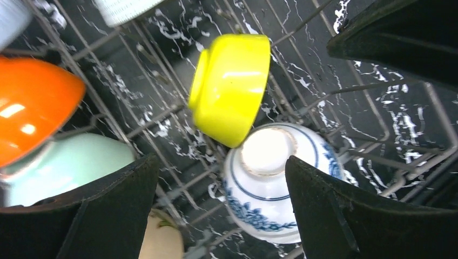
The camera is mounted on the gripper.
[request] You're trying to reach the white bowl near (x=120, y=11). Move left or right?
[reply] left
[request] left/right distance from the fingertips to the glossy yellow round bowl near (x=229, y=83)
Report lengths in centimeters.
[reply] 0.7 right
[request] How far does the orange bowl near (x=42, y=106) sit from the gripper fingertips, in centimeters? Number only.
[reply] 17.1
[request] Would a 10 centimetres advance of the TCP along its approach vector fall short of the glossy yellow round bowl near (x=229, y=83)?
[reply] No.
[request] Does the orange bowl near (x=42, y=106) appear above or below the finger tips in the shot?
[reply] Above.
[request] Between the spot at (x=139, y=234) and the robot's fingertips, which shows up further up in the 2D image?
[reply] The robot's fingertips.
